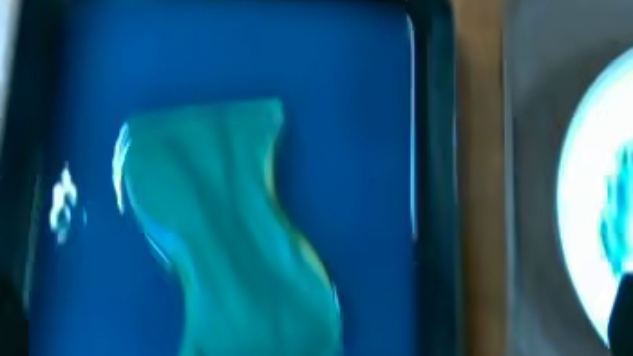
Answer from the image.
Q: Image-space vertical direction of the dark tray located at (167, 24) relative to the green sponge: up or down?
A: Up.
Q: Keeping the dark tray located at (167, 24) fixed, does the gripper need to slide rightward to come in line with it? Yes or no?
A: No.
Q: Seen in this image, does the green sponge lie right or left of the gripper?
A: Left.
